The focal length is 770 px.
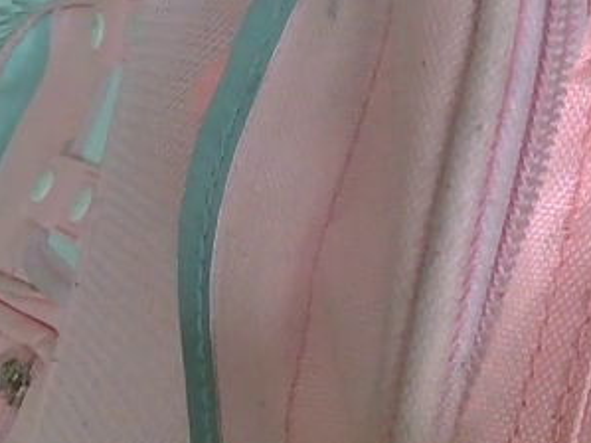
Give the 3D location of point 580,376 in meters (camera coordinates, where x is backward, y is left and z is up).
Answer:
(-0.100, -0.038, -0.021)

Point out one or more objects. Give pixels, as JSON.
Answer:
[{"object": "backpack", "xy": [337, 157]}]

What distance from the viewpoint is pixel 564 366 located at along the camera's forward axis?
0.10 meters

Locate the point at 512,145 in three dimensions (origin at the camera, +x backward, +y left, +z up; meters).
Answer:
(-0.097, -0.028, 0.010)

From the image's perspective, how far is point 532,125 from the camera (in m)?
0.10

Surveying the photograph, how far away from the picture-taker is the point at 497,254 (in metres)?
0.10

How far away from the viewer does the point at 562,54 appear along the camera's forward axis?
0.10m

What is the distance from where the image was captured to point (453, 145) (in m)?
0.09

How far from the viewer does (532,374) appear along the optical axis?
0.10 metres

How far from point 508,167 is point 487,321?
0.02m

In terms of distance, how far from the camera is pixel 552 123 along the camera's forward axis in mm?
101

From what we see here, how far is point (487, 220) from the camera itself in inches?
3.71
